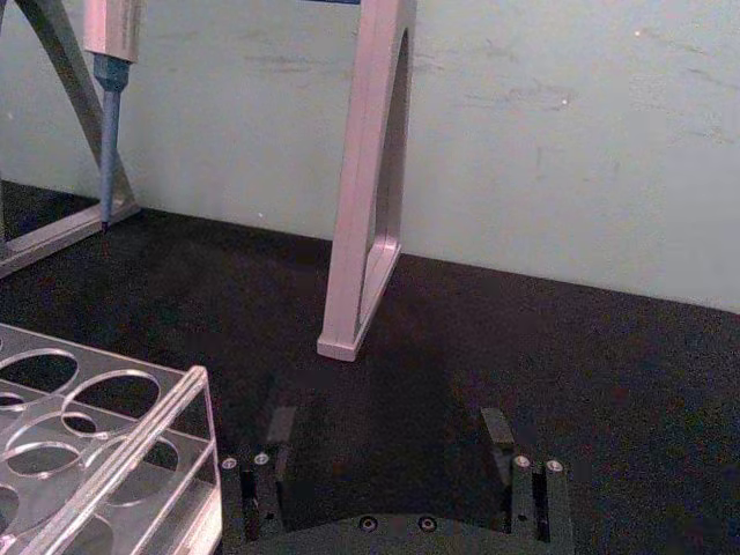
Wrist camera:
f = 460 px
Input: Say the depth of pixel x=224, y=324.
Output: Maybe 322mm.
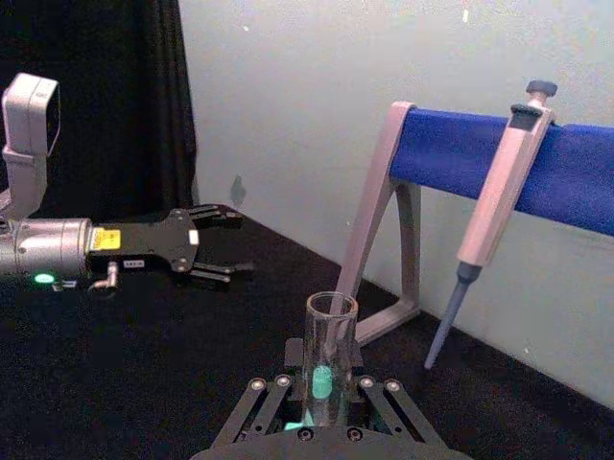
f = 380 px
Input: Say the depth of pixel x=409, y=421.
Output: Maybe 121mm.
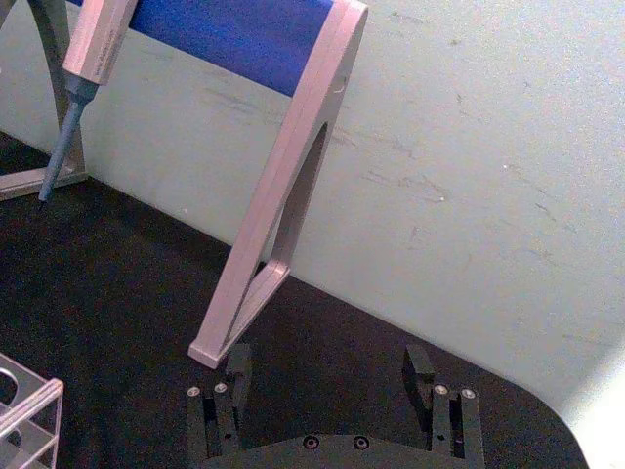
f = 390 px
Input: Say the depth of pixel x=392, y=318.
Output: Maybe 439mm.
